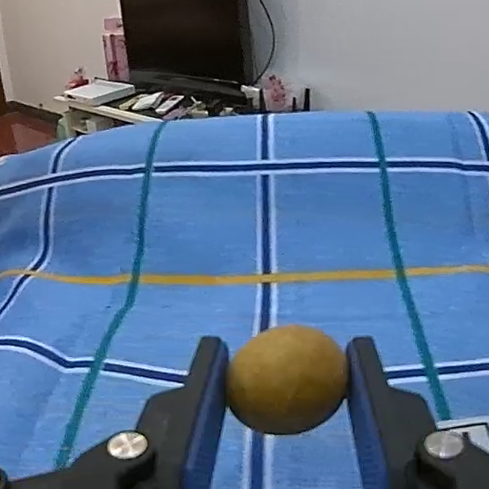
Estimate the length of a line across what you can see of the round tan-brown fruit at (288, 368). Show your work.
Physical span ≈ 2.5 cm
Opposite edges: (288, 325), (288, 435)
Span in pixels = 435 − 325 = 110 px
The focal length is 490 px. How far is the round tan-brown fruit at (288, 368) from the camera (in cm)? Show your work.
Depth = focal length × physical span ÷ span in pixels = 490 × 2.5 ÷ 110 = 11.1 cm
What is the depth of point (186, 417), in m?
0.085
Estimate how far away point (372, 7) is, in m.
1.408
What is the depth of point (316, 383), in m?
0.104
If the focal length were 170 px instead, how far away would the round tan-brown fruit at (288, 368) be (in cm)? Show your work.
Depth = focal length × physical span ÷ span in pixels = 170 × 2.5 ÷ 110 = 3.9 cm
